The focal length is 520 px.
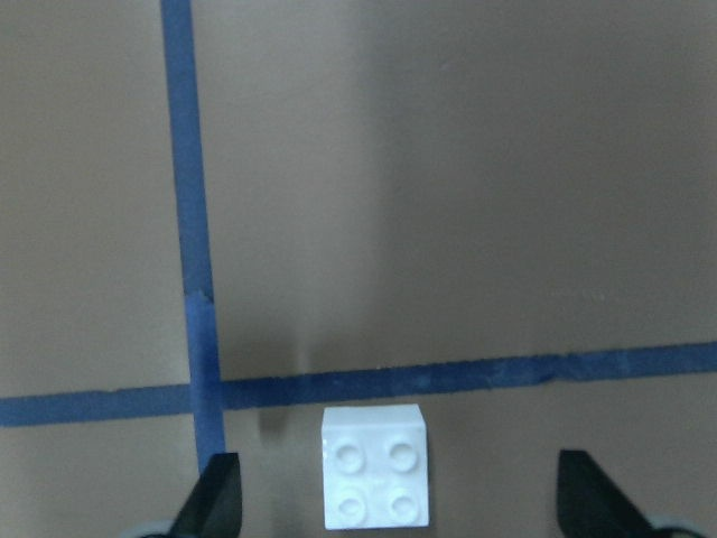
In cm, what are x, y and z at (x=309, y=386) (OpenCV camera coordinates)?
(-1.8, 3.9, 17.7)

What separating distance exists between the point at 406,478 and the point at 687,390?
0.104 meters

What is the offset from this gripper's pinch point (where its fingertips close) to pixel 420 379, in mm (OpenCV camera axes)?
(8, -21, 17)

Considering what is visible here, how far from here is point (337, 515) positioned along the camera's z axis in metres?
0.156

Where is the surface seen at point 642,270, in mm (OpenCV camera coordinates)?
(96, 0, 177)

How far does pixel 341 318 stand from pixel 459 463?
2.56 inches

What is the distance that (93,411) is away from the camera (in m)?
0.178

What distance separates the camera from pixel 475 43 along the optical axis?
0.172 metres

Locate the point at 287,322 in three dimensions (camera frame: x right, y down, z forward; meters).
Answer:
(-0.025, 0.017, 0.177)

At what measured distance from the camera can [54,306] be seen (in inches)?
6.95

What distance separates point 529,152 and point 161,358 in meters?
0.142

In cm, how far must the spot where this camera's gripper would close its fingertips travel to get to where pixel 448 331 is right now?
4.4

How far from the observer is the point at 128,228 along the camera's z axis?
0.576ft

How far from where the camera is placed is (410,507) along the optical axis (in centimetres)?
15.6

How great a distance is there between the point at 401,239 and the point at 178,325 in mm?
81

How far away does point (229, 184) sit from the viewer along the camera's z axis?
175 millimetres

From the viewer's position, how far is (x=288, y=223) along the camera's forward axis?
176 millimetres

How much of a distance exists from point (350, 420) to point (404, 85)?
110 millimetres

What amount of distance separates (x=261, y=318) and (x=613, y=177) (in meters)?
0.128

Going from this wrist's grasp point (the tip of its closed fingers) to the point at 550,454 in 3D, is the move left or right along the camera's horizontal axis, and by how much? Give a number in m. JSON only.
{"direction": "right", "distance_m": 0.053}

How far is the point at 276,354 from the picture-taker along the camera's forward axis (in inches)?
6.97

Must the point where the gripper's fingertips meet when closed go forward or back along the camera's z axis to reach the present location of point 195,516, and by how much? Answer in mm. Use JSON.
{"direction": "back", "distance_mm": 48}
